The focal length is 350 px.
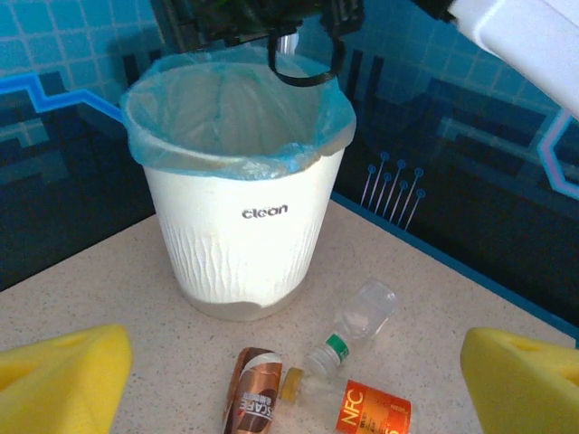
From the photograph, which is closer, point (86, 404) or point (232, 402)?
point (86, 404)

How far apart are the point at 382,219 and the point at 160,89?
50.9 cm

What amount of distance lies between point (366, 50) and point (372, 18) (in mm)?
50

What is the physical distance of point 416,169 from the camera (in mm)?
657

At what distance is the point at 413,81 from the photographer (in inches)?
23.10

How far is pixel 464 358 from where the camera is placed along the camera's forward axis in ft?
0.300

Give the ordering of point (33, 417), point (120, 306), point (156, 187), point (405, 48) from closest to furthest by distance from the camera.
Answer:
point (33, 417)
point (156, 187)
point (120, 306)
point (405, 48)

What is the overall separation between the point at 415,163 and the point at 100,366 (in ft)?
2.125

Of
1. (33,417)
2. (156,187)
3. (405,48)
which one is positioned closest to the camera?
(33,417)

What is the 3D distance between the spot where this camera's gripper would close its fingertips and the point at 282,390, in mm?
375

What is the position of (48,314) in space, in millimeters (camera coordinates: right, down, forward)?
(-352, 142, 508)

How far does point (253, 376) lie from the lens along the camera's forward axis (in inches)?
16.12

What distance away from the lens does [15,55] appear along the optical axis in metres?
0.414

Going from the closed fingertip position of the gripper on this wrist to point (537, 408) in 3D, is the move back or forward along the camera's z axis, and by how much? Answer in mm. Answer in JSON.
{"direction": "back", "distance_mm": 28}

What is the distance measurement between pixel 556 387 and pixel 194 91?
1.669 ft

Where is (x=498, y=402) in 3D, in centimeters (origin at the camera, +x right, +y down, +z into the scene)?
(4.6, 4.1, 7.7)

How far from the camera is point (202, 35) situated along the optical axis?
279 mm

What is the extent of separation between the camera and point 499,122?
52.8 centimetres

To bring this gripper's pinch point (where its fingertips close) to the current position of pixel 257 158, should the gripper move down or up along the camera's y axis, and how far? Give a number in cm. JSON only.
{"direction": "up", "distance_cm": 8.6}

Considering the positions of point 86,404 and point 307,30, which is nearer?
point 86,404

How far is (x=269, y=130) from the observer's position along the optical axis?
55.4 centimetres

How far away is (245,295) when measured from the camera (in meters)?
0.481

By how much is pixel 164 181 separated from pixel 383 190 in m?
0.491

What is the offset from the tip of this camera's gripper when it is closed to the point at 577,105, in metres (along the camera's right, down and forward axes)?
(0.138, -0.088, 0.075)

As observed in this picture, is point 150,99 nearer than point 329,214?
Yes

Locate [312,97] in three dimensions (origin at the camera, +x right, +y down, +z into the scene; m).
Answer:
(0.032, -0.164, 0.485)

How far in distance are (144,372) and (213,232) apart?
0.740 feet
